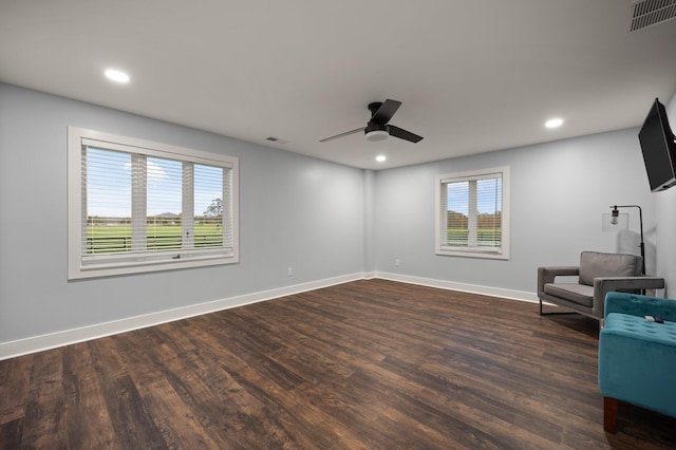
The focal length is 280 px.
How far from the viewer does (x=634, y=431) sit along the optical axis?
170cm

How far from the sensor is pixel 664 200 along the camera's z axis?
3055 mm

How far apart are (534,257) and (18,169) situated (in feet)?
22.0

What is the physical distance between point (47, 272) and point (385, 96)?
12.9ft

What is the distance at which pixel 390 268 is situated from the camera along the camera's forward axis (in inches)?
259

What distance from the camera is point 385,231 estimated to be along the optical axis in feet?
21.9

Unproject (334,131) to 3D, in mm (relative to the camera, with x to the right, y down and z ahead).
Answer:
(-53, -1347, 4043)

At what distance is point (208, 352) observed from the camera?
2.77 m

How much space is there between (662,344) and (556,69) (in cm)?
218

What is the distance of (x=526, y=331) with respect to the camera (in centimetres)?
331

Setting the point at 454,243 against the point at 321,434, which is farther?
the point at 454,243

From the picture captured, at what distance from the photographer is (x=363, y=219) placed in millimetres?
6742

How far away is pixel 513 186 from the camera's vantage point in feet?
15.9

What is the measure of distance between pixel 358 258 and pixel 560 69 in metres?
4.92

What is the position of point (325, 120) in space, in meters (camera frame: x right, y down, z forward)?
(-0.16, -1.34, 3.62)

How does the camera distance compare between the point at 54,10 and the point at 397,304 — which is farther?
the point at 397,304

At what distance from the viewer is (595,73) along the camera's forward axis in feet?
8.13

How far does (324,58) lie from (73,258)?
10.9ft

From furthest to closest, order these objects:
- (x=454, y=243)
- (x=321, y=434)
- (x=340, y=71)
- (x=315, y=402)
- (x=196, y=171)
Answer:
(x=454, y=243) > (x=196, y=171) > (x=340, y=71) > (x=315, y=402) > (x=321, y=434)

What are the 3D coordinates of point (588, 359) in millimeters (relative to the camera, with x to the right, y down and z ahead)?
(2318, 1244, 2592)

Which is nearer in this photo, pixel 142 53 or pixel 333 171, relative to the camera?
pixel 142 53

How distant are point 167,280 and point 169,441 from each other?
2.49 m

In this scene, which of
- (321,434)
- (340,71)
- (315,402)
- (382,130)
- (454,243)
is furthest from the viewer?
(454,243)
